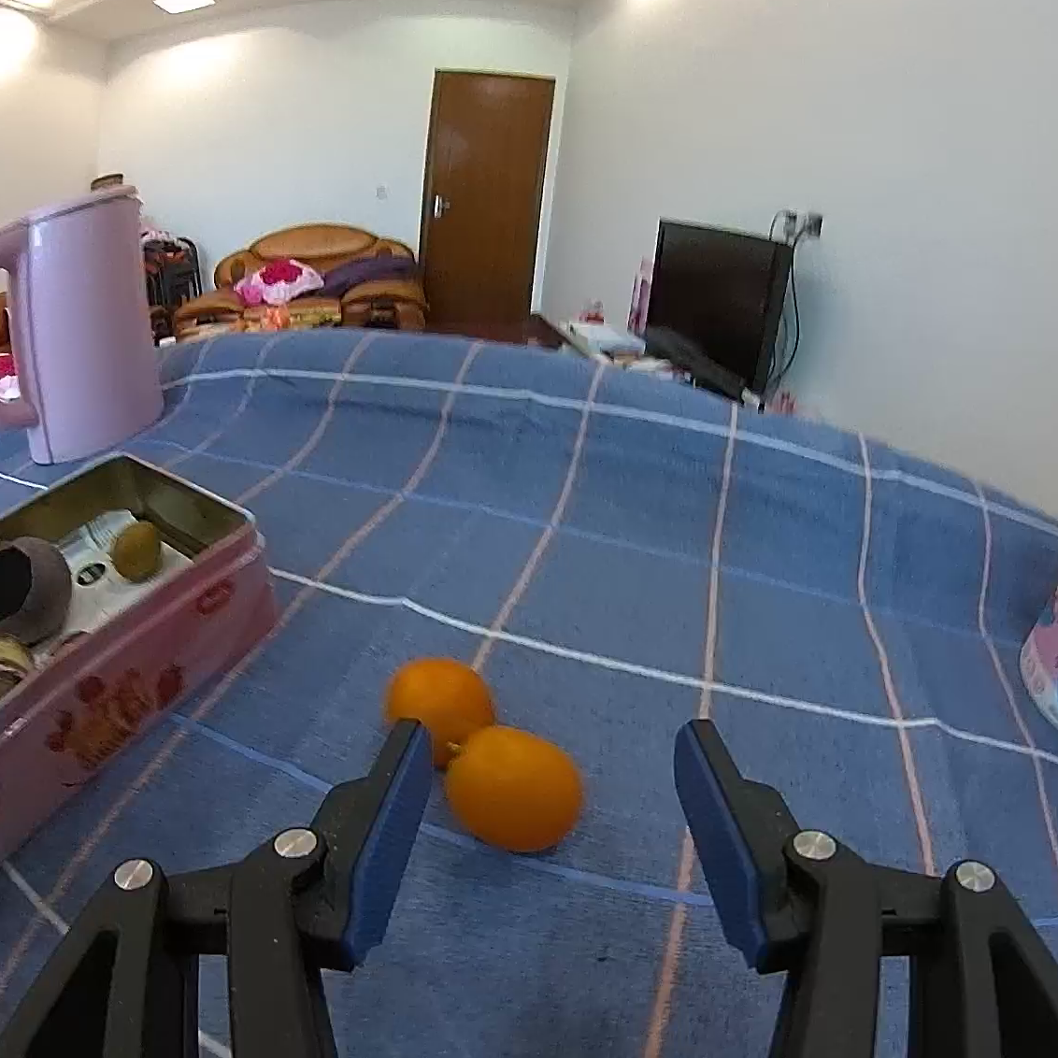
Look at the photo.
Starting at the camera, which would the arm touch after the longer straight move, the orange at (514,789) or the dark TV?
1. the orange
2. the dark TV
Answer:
2. the dark TV
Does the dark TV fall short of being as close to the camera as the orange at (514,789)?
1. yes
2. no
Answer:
1. yes
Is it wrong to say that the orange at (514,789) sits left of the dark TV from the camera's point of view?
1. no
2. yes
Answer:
1. no
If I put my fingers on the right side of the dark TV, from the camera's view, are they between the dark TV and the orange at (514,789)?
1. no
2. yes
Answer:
1. no
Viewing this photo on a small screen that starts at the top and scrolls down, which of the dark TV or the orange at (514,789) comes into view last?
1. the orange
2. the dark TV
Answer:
1. the orange
